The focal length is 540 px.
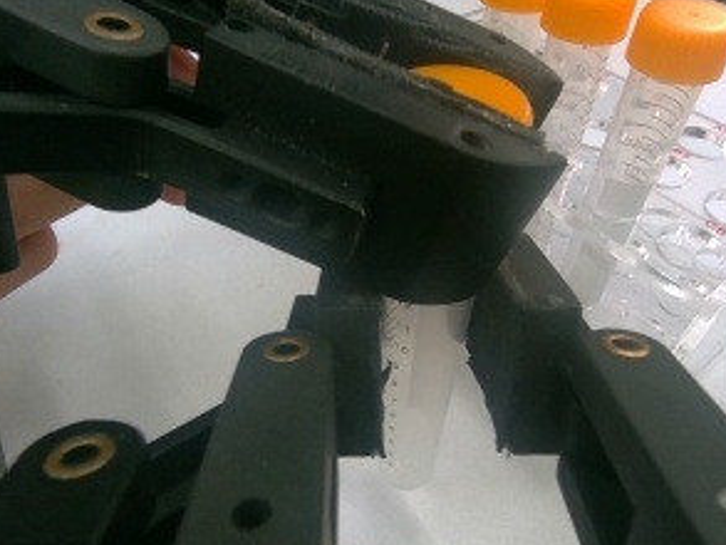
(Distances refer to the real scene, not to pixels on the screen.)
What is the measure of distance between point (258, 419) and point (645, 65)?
109 mm

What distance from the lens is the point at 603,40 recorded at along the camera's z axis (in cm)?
12.4

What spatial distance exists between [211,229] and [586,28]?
0.178 meters

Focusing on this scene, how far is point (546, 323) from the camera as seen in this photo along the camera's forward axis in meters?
0.080

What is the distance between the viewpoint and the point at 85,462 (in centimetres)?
6.2

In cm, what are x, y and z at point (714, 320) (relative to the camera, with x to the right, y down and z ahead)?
(8.3, 1.1, 12.4)

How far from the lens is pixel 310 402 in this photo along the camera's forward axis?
0.067m

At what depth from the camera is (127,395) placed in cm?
19.2

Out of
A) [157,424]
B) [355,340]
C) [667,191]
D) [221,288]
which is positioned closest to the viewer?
[355,340]

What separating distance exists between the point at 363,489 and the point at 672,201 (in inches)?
4.94

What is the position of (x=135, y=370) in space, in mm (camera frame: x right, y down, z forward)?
(-82, 36, 199)

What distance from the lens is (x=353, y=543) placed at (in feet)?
0.514

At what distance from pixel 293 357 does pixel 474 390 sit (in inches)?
5.00

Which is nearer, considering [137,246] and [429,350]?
[429,350]

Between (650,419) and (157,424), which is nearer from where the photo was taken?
(650,419)

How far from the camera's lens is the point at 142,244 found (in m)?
0.243

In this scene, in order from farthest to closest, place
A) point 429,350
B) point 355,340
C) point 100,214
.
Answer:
point 100,214 → point 429,350 → point 355,340

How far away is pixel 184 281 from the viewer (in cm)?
22.8

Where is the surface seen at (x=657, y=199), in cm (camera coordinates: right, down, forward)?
(8.5, -2.1, 15.0)

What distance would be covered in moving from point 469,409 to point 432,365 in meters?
0.086

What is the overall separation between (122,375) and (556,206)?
160 millimetres

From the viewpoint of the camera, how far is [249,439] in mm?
61

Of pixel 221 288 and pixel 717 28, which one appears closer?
pixel 717 28
